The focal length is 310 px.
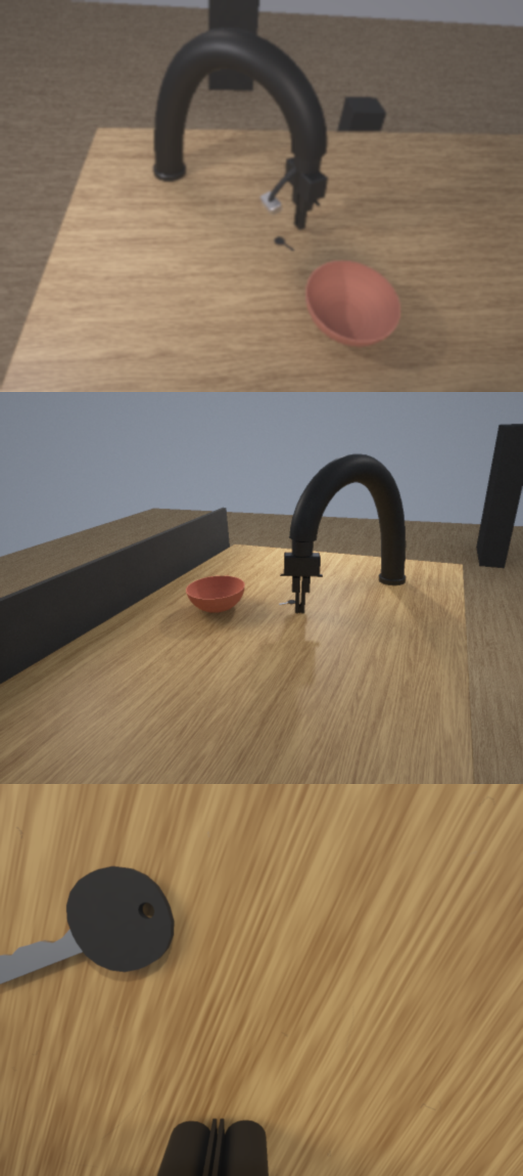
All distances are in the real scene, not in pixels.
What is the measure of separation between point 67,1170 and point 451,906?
142 millimetres

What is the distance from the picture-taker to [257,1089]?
9.5cm

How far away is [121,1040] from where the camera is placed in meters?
0.091

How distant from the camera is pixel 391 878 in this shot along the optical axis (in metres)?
0.077

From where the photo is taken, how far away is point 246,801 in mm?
73

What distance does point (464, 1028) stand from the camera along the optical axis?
88mm

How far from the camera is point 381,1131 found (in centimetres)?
9.8

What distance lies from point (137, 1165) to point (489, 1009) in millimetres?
118

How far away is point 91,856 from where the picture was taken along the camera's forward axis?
7.7cm

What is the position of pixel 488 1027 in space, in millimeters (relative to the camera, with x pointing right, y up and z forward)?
(63, -13, 88)

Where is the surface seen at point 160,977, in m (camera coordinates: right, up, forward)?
(-0.027, 0.001, 0.086)

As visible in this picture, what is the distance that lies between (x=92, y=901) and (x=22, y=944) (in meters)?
0.025

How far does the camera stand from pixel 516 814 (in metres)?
0.073

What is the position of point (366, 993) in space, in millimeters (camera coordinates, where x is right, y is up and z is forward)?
(29, -4, 86)

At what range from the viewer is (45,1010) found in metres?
0.089
